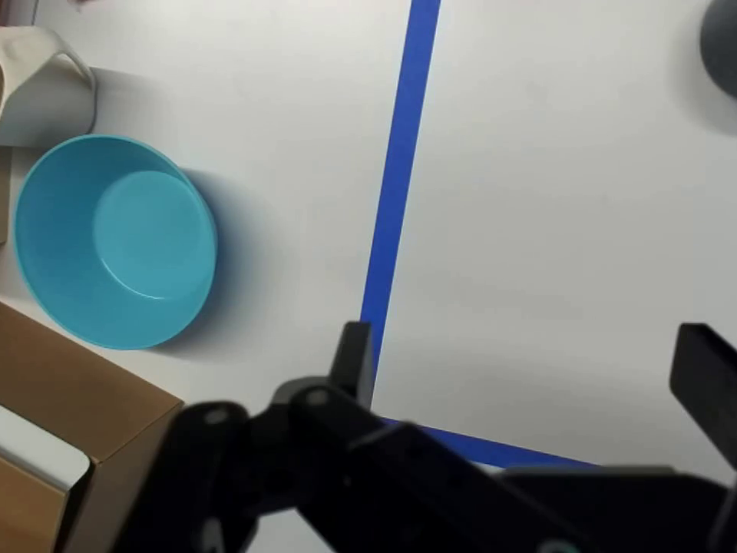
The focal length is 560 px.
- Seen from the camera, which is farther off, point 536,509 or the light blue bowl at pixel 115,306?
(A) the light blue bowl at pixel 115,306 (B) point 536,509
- (A)
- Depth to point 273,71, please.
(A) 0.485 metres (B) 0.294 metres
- (A)
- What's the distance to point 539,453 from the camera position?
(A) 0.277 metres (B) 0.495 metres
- (B)
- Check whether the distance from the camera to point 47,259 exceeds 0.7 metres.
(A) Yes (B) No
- (B)
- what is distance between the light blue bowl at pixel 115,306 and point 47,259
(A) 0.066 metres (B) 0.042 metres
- (A)
